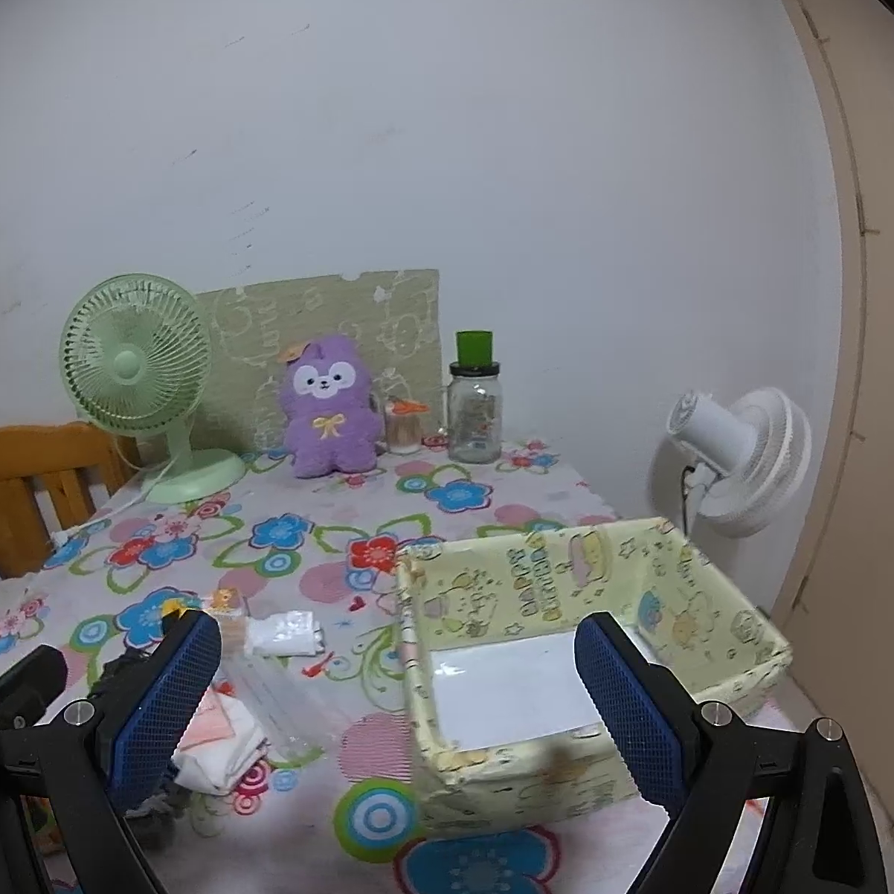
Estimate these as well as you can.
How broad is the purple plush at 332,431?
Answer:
127 mm
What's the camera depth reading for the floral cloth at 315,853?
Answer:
187 mm
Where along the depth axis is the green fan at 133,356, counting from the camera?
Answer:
474 mm
